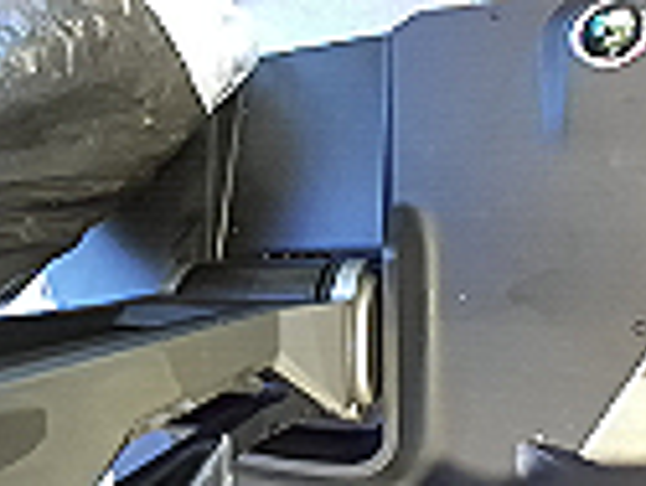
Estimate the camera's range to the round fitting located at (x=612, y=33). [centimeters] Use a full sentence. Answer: The round fitting located at (x=612, y=33) appears at a camera distance of 37.1cm.
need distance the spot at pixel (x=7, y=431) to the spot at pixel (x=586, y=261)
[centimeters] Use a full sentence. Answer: A string stretched from the spot at pixel (x=7, y=431) to the spot at pixel (x=586, y=261) would measure 38.5cm.
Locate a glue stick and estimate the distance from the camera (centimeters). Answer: There isn't a glue stick in this view.
